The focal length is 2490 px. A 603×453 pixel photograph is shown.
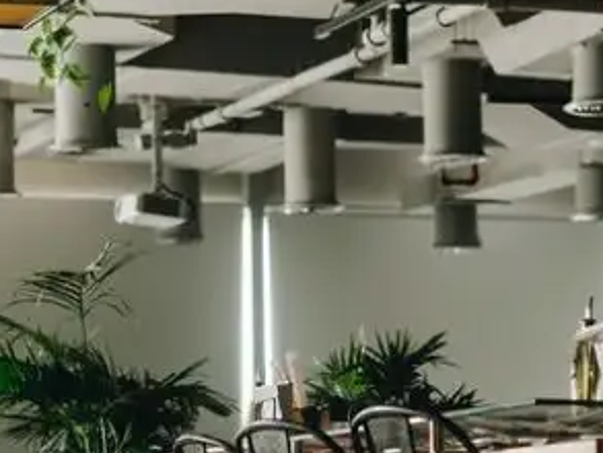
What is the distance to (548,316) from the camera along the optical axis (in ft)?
58.4

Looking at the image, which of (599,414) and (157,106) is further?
(157,106)

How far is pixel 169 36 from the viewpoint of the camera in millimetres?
11535

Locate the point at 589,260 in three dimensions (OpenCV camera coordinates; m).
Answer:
(2.07, 0.24, 17.91)

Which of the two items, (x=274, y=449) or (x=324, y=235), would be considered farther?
(x=324, y=235)

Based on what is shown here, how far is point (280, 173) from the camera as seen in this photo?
17.1 m

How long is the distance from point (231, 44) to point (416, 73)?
1071 mm

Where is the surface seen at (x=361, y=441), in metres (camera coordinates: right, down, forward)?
(0.10, 0.35, 4.02)

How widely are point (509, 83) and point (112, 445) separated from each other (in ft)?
15.1

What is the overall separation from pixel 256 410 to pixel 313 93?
23.2 ft

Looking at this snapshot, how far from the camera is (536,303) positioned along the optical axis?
17.8 meters

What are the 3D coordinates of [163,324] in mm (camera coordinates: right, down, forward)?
(-948, 672, 17107)

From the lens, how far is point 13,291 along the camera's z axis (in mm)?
16870

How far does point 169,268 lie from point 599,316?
3.18m

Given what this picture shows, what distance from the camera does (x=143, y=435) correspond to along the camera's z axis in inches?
368

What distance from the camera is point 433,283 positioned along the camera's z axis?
1761 centimetres

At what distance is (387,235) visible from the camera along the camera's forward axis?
17571 millimetres

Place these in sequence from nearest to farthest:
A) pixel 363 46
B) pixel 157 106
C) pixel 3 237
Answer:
pixel 363 46 < pixel 157 106 < pixel 3 237

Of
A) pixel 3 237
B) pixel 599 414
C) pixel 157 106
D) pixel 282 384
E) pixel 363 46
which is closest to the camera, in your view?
pixel 599 414

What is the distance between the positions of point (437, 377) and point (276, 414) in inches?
467

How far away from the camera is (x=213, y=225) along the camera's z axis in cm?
1733

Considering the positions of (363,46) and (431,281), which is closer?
(363,46)

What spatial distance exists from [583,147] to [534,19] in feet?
12.5
